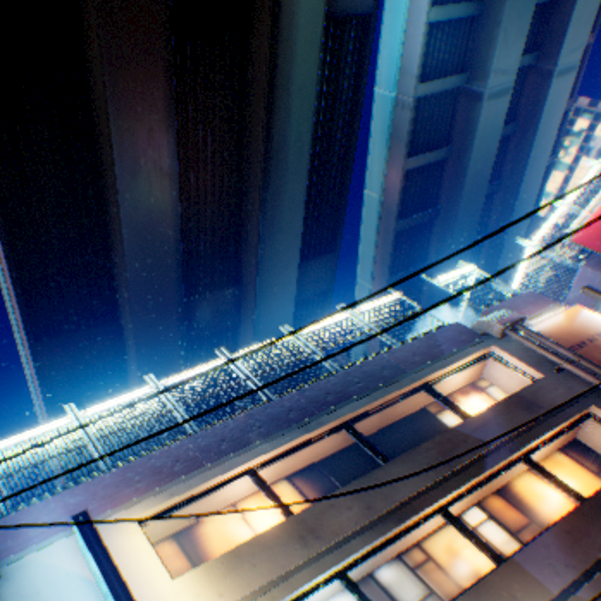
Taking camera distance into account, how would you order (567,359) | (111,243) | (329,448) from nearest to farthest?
(329,448) < (567,359) < (111,243)

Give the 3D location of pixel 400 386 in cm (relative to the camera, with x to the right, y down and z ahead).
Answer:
(253, 231, 1456)

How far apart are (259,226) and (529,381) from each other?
47.2 ft

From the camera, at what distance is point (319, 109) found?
90.9ft

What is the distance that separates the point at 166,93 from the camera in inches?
812

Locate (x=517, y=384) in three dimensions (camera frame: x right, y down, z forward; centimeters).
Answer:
(602, 249, 1621)

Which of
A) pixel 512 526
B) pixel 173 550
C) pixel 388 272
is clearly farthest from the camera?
pixel 388 272

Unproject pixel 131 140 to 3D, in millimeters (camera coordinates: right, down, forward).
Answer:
(-6199, -5665, 20454)

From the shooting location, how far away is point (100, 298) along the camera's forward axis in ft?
79.5

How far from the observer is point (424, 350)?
1611cm

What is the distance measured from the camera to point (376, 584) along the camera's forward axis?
34.9 feet

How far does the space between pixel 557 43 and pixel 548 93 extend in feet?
7.65

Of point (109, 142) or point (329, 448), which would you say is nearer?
point (329, 448)

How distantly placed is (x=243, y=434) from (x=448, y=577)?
5269 millimetres

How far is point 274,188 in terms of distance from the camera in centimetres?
2579

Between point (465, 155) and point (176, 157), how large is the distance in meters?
17.0

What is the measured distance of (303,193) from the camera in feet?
88.9

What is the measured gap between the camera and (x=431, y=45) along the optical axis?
94.5 ft

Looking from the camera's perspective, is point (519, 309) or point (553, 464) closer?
point (553, 464)

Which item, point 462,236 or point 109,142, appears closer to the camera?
point 109,142

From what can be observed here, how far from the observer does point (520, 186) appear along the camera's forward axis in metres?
36.7

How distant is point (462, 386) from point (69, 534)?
11521 millimetres

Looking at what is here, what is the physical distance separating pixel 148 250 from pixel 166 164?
11.4ft
